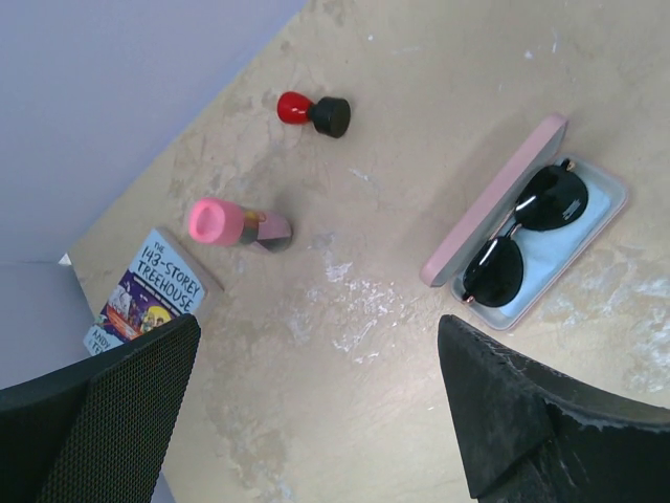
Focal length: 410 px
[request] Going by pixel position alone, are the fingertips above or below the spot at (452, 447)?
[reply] above
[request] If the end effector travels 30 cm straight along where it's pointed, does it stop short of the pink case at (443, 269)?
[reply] no
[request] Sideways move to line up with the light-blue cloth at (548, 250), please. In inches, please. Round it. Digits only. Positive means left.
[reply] -8
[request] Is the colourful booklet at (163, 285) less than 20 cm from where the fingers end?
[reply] no
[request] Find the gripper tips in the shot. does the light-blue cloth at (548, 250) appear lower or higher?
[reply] higher
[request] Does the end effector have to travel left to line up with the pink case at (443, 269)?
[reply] no
